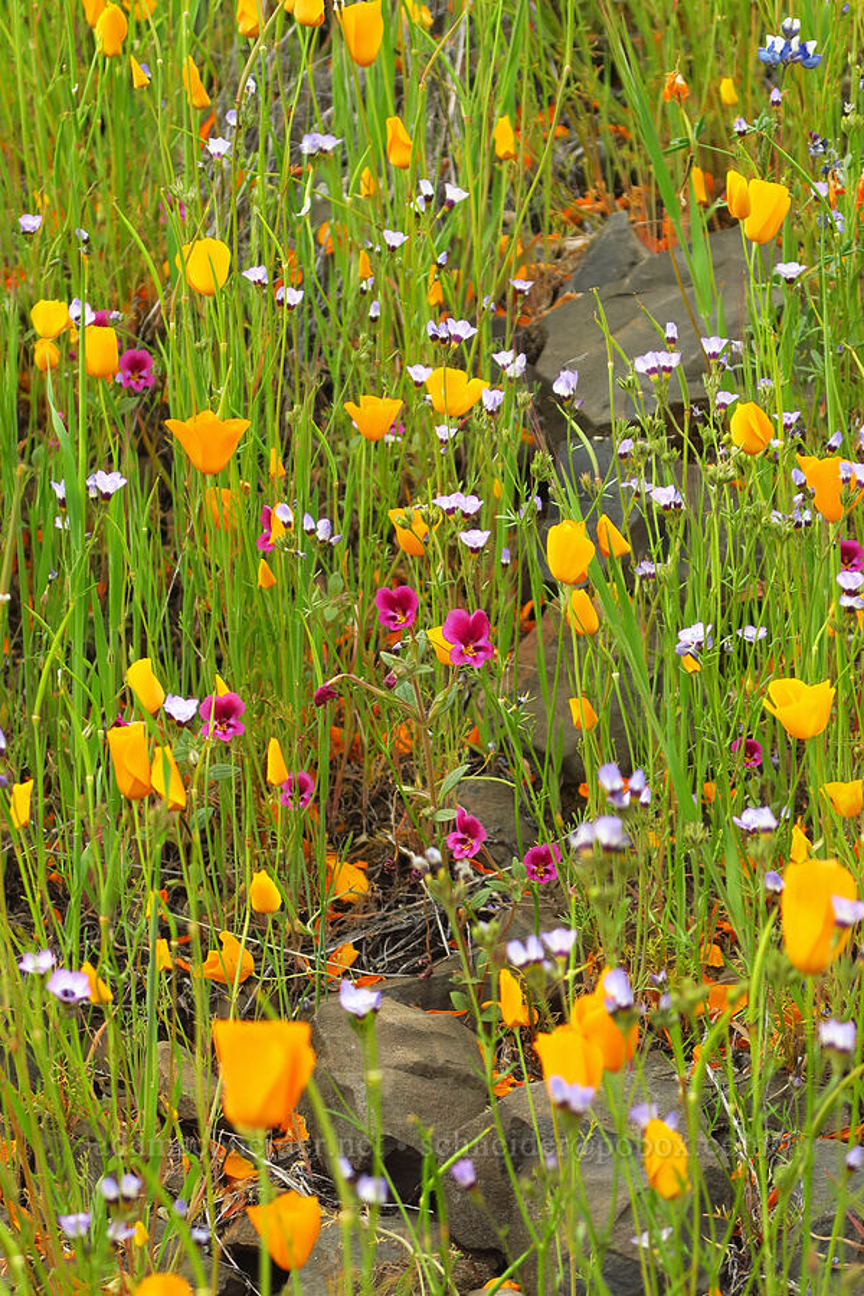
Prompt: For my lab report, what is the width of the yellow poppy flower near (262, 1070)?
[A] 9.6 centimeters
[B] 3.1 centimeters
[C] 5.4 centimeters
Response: [B]

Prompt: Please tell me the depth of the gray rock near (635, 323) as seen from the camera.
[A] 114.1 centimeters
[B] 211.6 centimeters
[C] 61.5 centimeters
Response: [A]

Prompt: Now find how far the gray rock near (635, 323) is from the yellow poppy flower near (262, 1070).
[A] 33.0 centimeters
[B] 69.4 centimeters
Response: [B]

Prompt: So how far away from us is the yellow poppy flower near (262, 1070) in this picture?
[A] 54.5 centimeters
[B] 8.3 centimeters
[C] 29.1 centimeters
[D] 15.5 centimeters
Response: [A]

